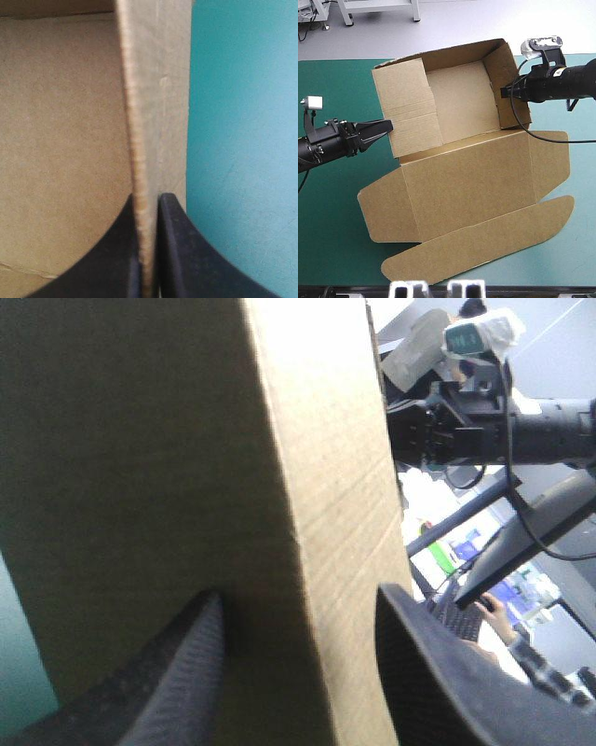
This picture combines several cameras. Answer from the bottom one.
How distant is the box at (139, 438) from the gripper fingertips? No need to be exact. Reply in plain English. Around 61 mm to the box at (139, 438).
